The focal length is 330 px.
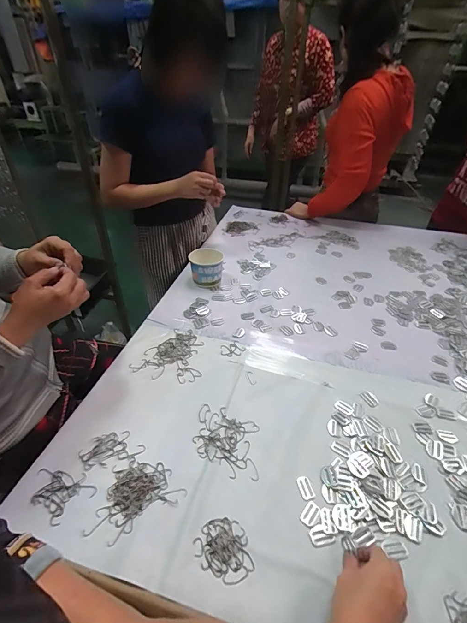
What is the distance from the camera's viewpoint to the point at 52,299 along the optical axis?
0.502 m

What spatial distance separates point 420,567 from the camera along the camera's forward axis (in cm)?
41.4

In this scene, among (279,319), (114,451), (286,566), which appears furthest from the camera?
(279,319)

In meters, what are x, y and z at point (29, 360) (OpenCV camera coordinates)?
(-0.407, 0.099, 0.646)

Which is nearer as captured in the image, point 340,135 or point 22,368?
point 22,368

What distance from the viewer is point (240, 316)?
2.668 feet

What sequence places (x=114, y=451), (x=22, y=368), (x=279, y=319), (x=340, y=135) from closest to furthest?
(x=114, y=451)
(x=22, y=368)
(x=279, y=319)
(x=340, y=135)

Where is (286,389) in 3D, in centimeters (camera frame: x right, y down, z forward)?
(10.4, 15.2, 63.2)

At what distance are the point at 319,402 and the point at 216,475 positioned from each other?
236 mm

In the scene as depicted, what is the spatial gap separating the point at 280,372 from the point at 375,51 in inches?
42.67

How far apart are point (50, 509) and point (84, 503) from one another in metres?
0.047

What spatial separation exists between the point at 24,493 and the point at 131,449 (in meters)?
0.157

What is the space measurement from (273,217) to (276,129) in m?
1.194

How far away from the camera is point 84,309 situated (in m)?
1.478

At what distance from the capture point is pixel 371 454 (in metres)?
0.533

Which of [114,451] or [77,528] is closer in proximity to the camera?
[77,528]

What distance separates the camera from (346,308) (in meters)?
0.858

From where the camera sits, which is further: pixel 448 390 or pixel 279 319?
pixel 279 319

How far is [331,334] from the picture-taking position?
2.538ft

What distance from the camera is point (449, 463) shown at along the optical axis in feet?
1.726

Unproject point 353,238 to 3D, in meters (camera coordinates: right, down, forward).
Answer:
(0.431, -0.262, 1.185)

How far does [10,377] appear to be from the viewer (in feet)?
1.968

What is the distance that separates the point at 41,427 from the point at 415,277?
104.4cm
